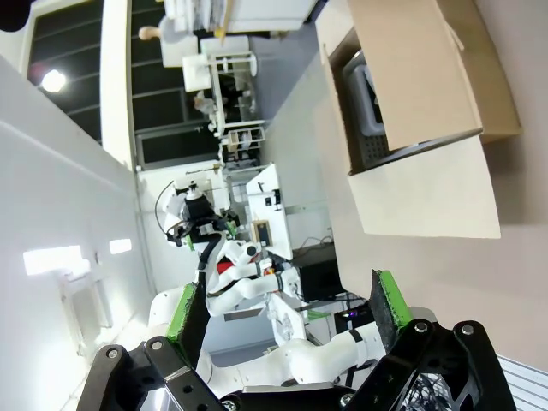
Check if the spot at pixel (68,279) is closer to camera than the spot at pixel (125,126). yes
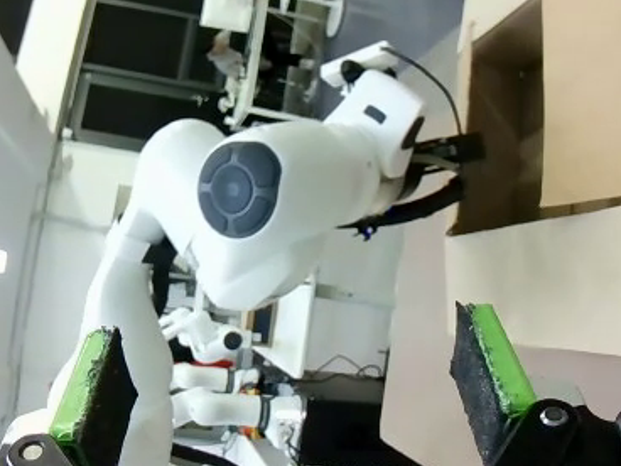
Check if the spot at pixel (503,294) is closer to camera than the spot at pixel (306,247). no
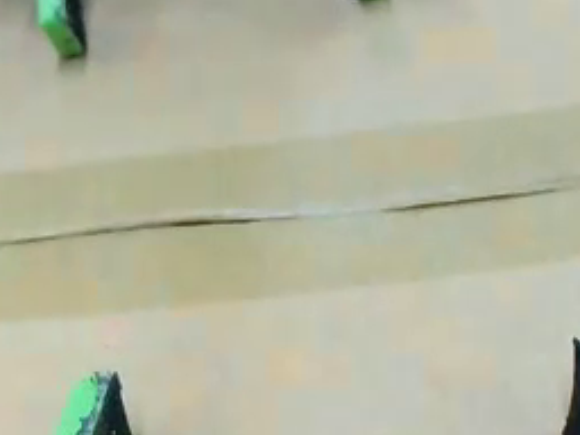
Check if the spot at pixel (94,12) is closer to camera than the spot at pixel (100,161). no
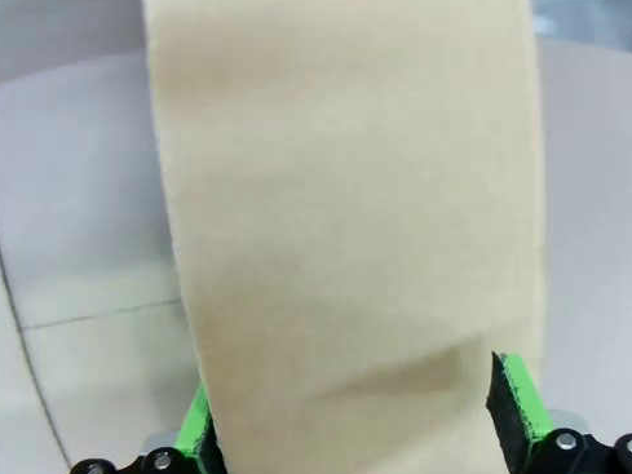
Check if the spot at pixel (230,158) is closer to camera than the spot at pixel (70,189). yes
